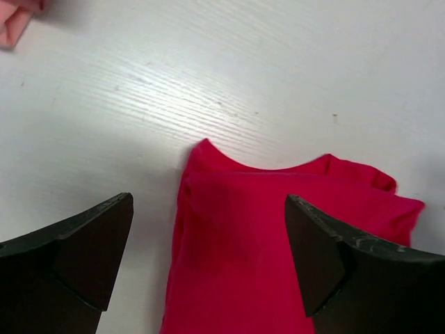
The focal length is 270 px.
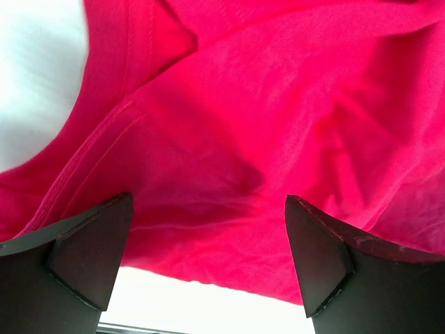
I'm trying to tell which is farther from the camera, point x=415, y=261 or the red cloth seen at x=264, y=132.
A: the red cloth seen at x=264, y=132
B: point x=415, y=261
A

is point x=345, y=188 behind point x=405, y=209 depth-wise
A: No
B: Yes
A

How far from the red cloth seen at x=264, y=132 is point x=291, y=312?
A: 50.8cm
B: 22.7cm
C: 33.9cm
B

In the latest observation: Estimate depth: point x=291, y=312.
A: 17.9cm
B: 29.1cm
B

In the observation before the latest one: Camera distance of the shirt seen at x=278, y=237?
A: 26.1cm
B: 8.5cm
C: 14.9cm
A

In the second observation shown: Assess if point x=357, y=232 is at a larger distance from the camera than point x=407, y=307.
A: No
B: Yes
B

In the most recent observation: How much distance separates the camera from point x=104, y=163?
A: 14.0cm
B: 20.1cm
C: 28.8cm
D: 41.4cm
A

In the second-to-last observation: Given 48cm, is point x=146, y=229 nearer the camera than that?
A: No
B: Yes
B

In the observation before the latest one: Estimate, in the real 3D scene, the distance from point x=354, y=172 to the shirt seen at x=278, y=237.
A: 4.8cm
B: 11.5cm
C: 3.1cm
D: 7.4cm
B

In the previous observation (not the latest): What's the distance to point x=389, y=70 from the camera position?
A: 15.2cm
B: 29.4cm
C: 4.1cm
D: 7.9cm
B

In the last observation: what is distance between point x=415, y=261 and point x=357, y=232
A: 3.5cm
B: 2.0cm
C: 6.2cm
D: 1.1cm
A

